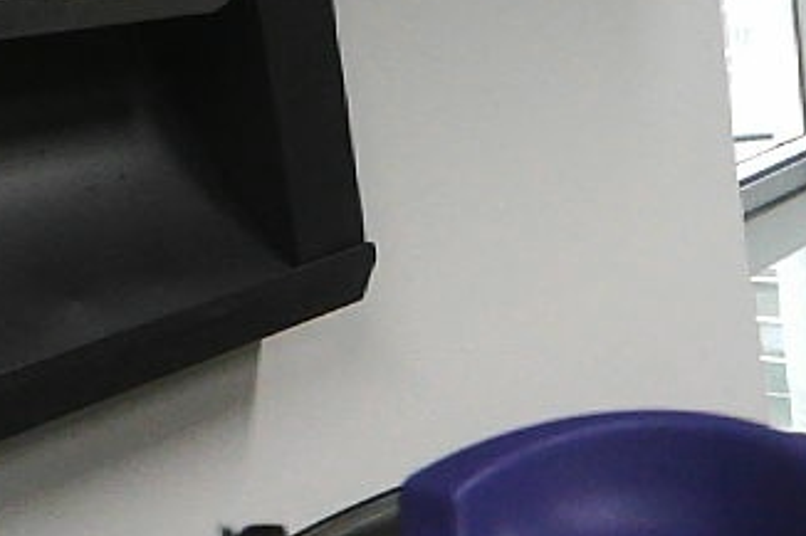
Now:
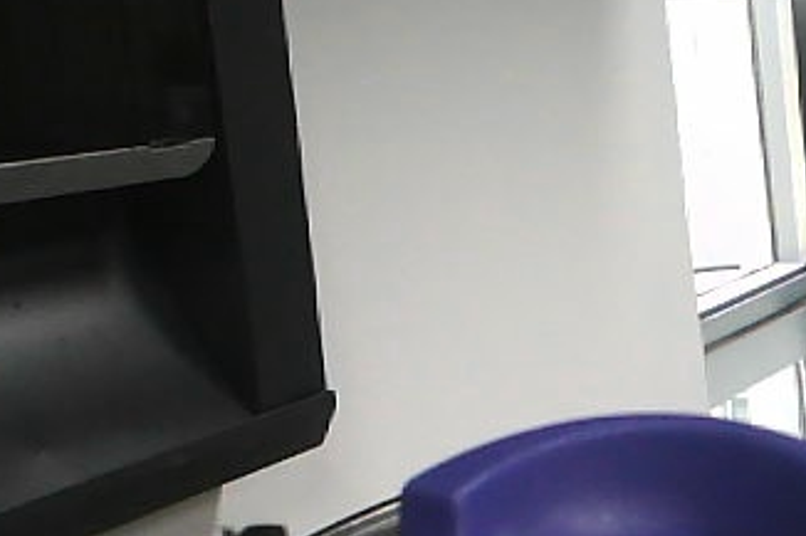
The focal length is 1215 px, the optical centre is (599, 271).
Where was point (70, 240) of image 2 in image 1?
[93, 83]
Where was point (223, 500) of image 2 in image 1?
[263, 357]
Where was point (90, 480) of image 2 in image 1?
[127, 330]
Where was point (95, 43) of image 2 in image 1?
out of view
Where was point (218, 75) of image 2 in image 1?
out of view
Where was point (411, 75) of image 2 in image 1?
out of view
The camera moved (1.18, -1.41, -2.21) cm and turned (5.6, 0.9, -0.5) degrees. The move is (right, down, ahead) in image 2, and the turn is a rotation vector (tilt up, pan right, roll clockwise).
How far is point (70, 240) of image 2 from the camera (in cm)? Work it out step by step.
In image 1: (93, 83)
Lens distortion: small
With the camera's turn undone = (93, 83) rotated by (-5.6, -0.9, 0.5) degrees = (77, 198)
Shift in y = 198 − 240 = -42 px
Pixels from centre = 198 − 271 = -73 px
Depth = (focal length × move down − pixels from centre × move ahead) ÷ shift = (1215 × (-1.41) − (-73) × (-2.21)) ÷ (-42) = (-1713.15 − 161.33) ÷ (-42) = -1874.48 ÷ (-42) = 44.6 cm
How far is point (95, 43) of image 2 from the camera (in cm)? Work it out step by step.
In image 1: out of view, so can't triangulate
Depth ≈ 44.2 cm
